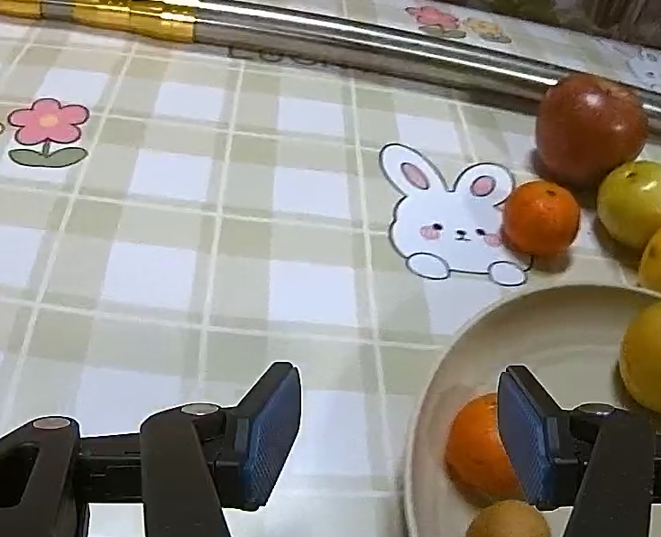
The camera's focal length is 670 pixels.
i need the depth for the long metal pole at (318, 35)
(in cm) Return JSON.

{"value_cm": 38.3}

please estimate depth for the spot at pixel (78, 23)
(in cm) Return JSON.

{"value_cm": 37.7}

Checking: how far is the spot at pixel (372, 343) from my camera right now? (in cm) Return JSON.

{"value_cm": 26.2}

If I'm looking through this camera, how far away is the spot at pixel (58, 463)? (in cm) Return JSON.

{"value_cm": 8.6}

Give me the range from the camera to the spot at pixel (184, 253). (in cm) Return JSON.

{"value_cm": 27.4}

